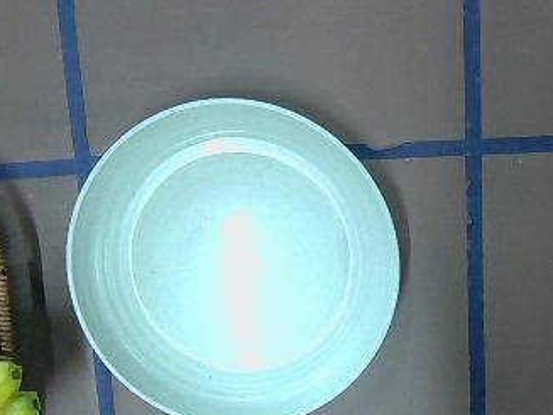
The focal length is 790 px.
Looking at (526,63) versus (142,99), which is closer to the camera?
(526,63)

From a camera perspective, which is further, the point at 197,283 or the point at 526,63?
the point at 197,283

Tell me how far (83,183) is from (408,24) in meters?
0.219

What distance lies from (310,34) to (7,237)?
22.7 centimetres

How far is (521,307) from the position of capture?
475 millimetres

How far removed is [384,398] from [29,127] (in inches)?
10.84

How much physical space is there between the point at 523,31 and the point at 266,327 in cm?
23.6

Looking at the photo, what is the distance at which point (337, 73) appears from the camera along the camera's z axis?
1.565ft

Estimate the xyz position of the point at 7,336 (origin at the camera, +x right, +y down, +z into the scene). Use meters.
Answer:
(-0.157, 0.076, 0.482)

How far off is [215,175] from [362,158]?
8.9 cm

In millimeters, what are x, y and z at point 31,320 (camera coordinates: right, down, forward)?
(-154, 73, 521)

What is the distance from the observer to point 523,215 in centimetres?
46.9

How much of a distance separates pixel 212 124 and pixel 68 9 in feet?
0.365

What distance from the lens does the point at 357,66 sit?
1.558ft

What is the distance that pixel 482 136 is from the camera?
468 mm

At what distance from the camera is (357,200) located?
46.8cm

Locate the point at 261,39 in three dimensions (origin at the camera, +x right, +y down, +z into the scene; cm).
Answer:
(-0.8, -9.9, 48.2)

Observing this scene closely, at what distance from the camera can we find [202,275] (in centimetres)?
49.4

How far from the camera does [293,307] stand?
1.602 feet

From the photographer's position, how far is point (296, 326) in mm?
489
